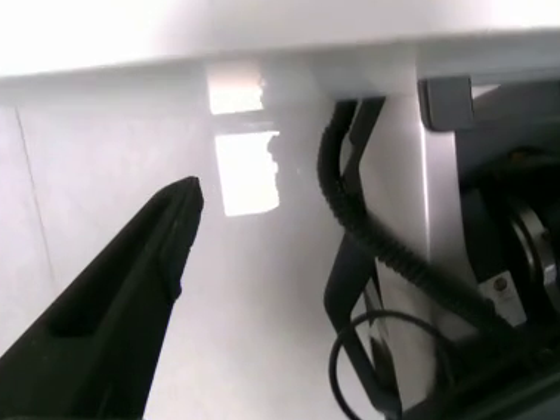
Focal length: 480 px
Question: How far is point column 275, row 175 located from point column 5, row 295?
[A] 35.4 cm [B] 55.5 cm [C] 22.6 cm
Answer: A

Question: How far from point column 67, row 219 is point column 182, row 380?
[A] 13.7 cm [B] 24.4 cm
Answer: B

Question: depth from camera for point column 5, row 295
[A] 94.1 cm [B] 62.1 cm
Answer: B

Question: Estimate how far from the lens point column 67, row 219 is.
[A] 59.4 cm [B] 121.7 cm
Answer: A

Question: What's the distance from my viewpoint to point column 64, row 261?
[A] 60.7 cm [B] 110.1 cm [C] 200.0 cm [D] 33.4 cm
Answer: A

